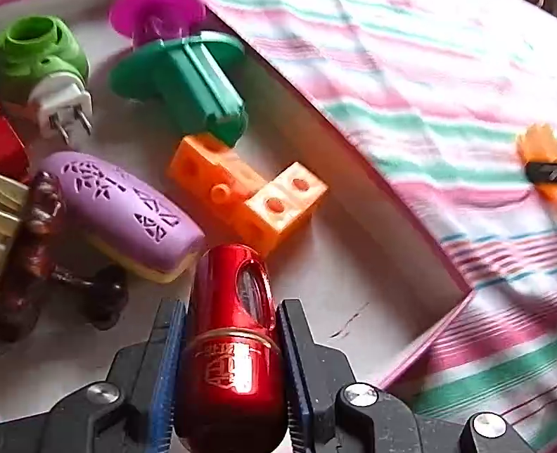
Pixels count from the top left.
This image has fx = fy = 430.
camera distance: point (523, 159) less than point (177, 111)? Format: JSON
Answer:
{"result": false}
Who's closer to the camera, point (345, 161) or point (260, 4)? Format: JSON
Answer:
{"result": "point (345, 161)"}
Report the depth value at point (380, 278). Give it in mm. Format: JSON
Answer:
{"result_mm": 200}
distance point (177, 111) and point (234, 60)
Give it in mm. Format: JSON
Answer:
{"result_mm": 53}
